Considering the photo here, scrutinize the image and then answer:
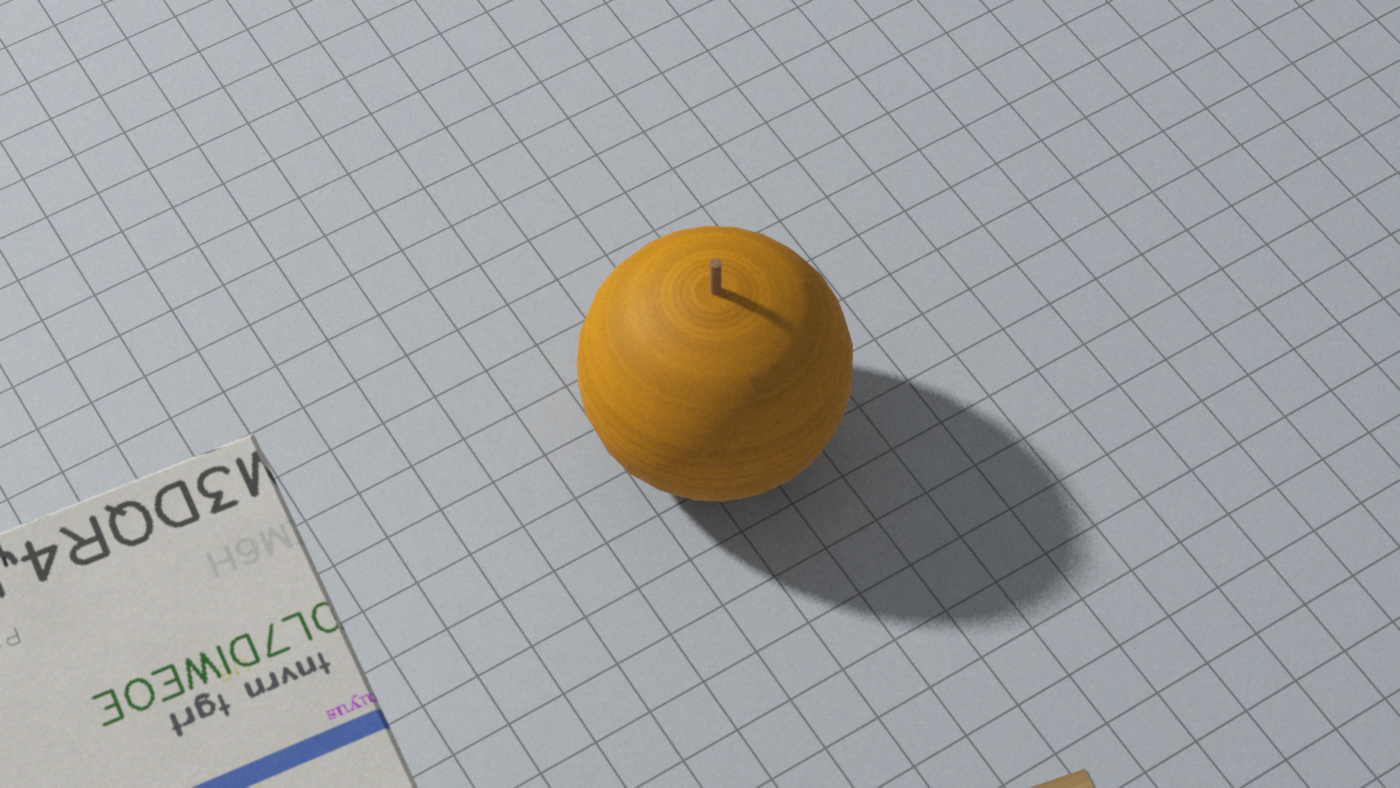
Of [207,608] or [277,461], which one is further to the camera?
[277,461]

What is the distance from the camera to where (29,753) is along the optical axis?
383 mm

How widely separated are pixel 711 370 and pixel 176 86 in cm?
18.9

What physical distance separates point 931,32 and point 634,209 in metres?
0.095

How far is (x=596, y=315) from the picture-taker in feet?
1.943

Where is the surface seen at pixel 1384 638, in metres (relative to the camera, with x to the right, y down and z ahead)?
(0.152, 0.054, 0.599)

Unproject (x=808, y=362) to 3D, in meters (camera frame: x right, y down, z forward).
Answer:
(0.023, -0.007, 0.582)

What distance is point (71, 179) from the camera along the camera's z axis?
66.9cm

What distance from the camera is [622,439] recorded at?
58.8 cm

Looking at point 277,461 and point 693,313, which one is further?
point 277,461

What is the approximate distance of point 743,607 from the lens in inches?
23.75

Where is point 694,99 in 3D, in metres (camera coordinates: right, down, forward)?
(-0.001, -0.074, 0.682)

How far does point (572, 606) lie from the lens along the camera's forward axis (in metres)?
0.604

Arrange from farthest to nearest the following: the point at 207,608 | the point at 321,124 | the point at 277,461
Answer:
the point at 321,124
the point at 277,461
the point at 207,608

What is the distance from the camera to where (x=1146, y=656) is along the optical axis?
1.958 ft

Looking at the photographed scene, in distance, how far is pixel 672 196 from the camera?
66.6 centimetres

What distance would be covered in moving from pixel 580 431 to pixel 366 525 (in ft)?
0.178

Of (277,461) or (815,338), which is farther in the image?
(277,461)

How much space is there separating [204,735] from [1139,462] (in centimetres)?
29.7

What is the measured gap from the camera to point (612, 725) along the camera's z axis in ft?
1.928

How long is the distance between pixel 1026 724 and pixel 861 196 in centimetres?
14.7

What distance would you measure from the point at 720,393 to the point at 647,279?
31 mm

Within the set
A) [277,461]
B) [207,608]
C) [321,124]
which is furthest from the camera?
[321,124]
